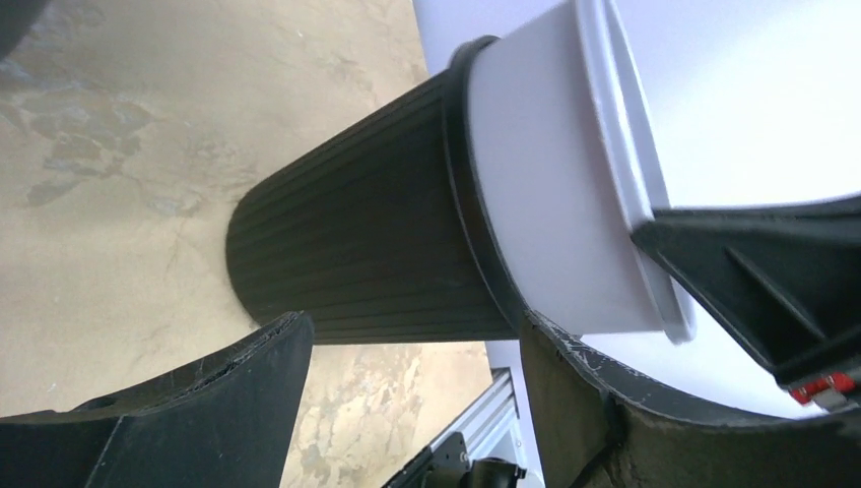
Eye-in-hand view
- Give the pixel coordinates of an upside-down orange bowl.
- no upside-down orange bowl in this image
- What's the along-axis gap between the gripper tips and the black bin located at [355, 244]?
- roughly 118 millimetres
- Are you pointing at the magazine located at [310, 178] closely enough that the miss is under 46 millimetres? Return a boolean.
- not in the image
